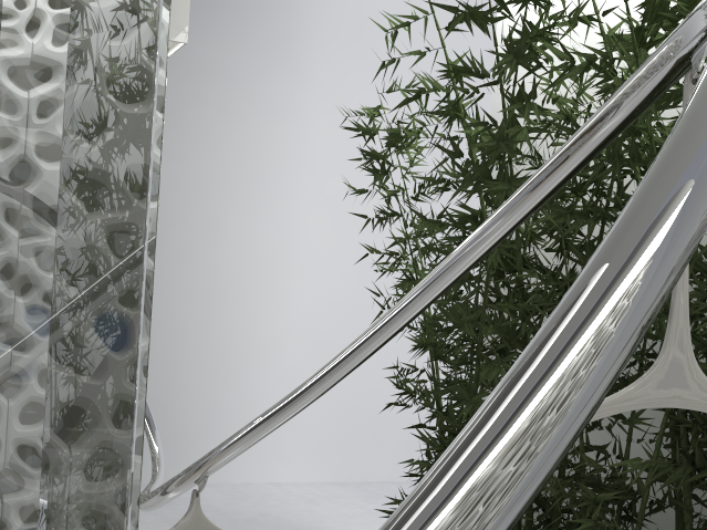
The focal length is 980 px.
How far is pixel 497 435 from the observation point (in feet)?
1.92

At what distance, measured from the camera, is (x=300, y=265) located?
9.10m

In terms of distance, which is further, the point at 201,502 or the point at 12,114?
the point at 201,502

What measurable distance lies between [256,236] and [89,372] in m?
7.55

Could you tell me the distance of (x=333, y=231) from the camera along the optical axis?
9.27 metres

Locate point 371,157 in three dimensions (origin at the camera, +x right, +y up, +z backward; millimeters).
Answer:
(88, 548, -5072)

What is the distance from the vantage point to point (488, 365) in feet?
12.2

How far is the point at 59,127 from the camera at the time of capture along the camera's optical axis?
1381mm

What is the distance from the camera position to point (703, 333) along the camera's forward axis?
10.3ft

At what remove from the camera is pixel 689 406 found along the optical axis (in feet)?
4.72

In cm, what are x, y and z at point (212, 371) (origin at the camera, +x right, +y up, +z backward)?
(-126, -95, -869)

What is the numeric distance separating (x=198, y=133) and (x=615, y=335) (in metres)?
8.29

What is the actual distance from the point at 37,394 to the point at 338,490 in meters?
7.60

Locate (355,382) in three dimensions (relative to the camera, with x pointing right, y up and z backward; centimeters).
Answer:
(2, -112, -932)

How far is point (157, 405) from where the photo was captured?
27.7 ft

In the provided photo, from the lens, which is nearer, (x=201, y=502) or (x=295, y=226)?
(x=201, y=502)

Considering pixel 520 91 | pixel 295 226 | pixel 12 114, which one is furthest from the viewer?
pixel 295 226

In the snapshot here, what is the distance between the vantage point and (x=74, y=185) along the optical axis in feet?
4.55

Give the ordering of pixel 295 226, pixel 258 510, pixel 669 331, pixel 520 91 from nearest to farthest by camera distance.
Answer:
pixel 669 331 < pixel 520 91 < pixel 258 510 < pixel 295 226

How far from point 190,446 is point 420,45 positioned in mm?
4450

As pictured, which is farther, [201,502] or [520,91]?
[201,502]

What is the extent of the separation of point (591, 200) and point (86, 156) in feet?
10.1

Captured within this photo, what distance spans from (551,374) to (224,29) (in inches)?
339
